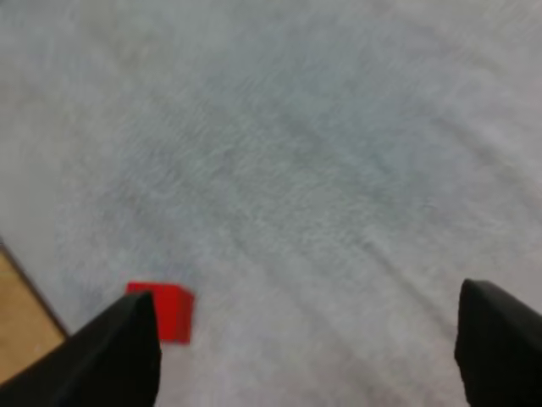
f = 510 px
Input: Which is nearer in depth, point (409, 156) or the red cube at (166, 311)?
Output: It's the red cube at (166, 311).
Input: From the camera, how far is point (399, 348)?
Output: The camera is 0.375 meters from point (399, 348).
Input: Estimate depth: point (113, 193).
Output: Close to 0.445 meters.
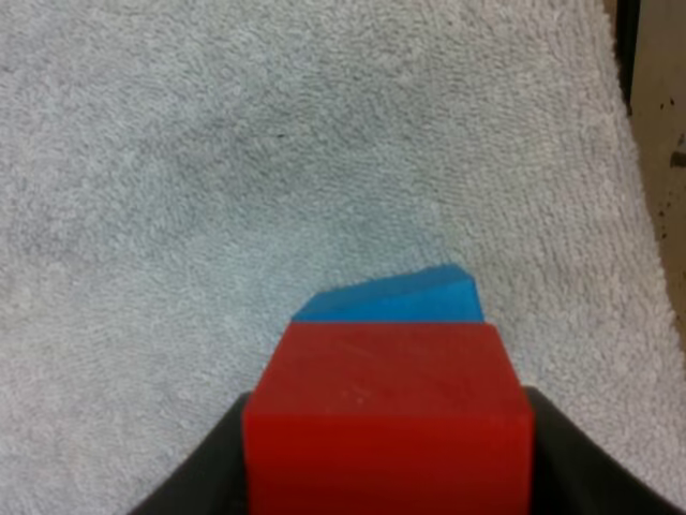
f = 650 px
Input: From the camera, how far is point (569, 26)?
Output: The camera is 0.167 meters from point (569, 26).
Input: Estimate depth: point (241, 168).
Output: Close to 0.177 meters.
